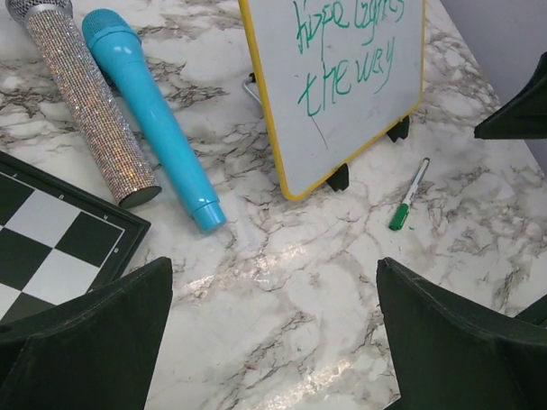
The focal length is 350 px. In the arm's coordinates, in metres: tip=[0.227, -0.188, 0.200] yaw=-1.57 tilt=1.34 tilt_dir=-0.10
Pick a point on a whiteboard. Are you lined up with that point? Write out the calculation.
Whiteboard: at (337, 65)
Spot straight below the gripper: (196, 328)
Gap right in the picture ≈ 0.092 m
Gap up in the picture ≈ 0.243 m
Picture right, in the arm's axes = (cos(yaw), sin(yaw)) = (cos(-1.57), sin(-1.57)) = (0.001, -1.000)
Picture up, in the arm's axes = (-sin(yaw), cos(yaw)) = (1.000, 0.001)
Move = gap right × picture right + gap up × picture up = 0.092 × (0.001, -1.000) + 0.243 × (1.000, 0.001) = (0.243, -0.092) m
Target = tip + move = (0.227, -0.188) + (0.243, -0.092) = (0.470, -0.280) m
Length of the move = √(0.243² + (-0.092)²) = 0.260 m
Lined up (within 0.02 m)? 0.260 ≥ 0.02, so no
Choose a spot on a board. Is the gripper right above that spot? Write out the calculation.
Board: at (67, 242)
Spot straight below the gripper: (196, 328)
Gap right in the picture ≈ -0.108 m
Gap up in the picture ≈ 0.052 m
Picture right, in the arm's axes = (cos(yaw), sin(yaw)) = (cos(-1.57), sin(-1.57)) = (0.001, -1.000)
Picture up, in the arm's axes = (-sin(yaw), cos(yaw)) = (1.000, 0.001)
Move = gap right × picture right + gap up × picture up = -0.108 × (0.001, -1.000) + 0.052 × (1.000, 0.001) = (0.052, 0.108) m
Target = tip + move = (0.227, -0.188) + (0.052, 0.108) = (0.279, -0.080) m
Length of the move = √(0.052² + 0.108²) = 0.120 m
Lined up (within 0.02 m)? 0.120 ≥ 0.02, so no
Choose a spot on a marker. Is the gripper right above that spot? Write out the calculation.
Marker: at (401, 215)
Spot straight below the gripper: (196, 328)
Gap right in the picture ≈ 0.233 m
Gap up in the picture ≈ 0.147 m
Picture right, in the arm's axes = (cos(yaw), sin(yaw)) = (cos(-1.57), sin(-1.57)) = (0.001, -1.000)
Picture up, in the arm's axes = (-sin(yaw), cos(yaw)) = (1.000, 0.001)
Move = gap right × picture right + gap up × picture up = 0.233 × (0.001, -1.000) + 0.147 × (1.000, 0.001) = (0.147, -0.233) m
Target = tip + move = (0.227, -0.188) + (0.147, -0.233) = (0.374, -0.421) m
Length of the move = √(0.147² + (-0.233)²) = 0.275 m
Lined up (within 0.02 m)? 0.275 ≥ 0.02, so no
